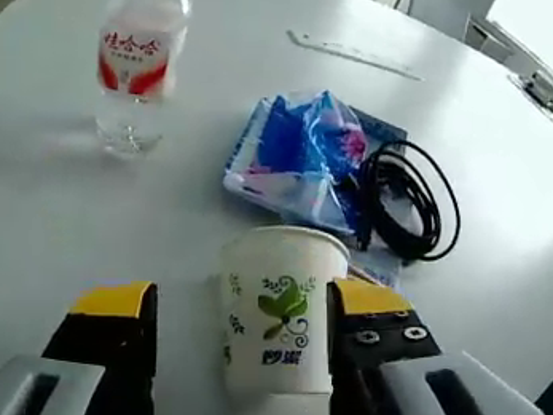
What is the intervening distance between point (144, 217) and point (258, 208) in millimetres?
85

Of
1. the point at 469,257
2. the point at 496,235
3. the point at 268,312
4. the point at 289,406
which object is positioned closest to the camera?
the point at 268,312

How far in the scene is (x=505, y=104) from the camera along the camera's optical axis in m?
0.81

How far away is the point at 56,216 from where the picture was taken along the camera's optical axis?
0.18m

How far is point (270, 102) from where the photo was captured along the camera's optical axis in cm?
30.2

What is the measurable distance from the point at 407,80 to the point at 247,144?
0.44 meters

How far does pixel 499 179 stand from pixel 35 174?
0.59 m

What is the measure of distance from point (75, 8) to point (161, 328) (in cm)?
41.6

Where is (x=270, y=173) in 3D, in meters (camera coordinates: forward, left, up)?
(0.227, 0.004, 0.023)

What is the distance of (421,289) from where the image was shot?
0.26m

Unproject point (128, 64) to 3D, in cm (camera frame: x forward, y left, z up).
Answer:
(16.6, 8.4, 7.9)

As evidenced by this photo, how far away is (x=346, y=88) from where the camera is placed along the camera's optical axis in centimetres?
43.5

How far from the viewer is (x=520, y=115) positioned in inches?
32.02

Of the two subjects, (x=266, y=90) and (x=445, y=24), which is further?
(x=445, y=24)

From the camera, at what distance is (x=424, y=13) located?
1.32 metres

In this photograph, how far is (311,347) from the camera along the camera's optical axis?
144 mm

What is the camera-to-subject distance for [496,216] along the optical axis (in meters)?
0.38

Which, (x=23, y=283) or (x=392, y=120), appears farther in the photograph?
(x=392, y=120)

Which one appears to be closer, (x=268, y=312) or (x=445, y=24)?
(x=268, y=312)

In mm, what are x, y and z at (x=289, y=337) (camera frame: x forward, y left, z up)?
(142, -7, -58)

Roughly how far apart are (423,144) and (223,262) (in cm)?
34.8

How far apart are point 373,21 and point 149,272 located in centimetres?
85.1

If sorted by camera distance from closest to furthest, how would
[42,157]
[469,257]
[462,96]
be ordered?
[42,157]
[469,257]
[462,96]
